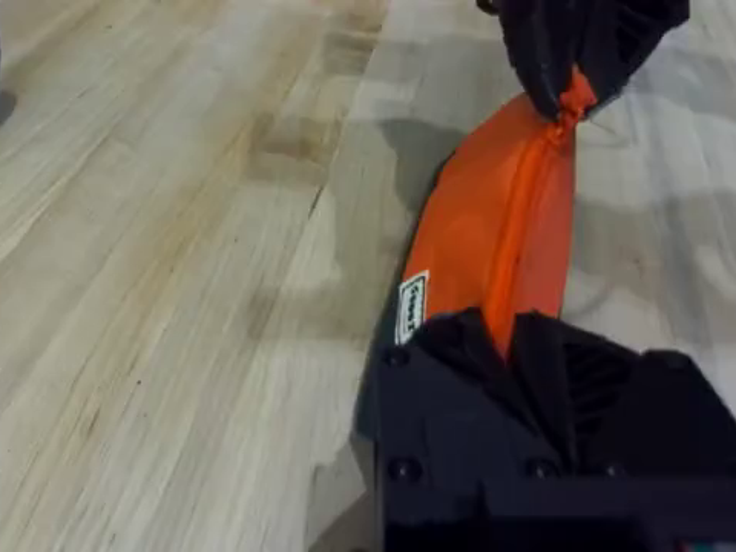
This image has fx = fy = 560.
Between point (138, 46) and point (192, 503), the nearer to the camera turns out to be point (192, 503).
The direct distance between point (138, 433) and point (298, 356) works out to 7.9 cm.
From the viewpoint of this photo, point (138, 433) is 23.9 cm away.
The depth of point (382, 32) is 48.4 cm.
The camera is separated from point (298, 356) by 27.5 cm.
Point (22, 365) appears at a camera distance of 24.8 cm.
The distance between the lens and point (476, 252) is 22.2 cm.
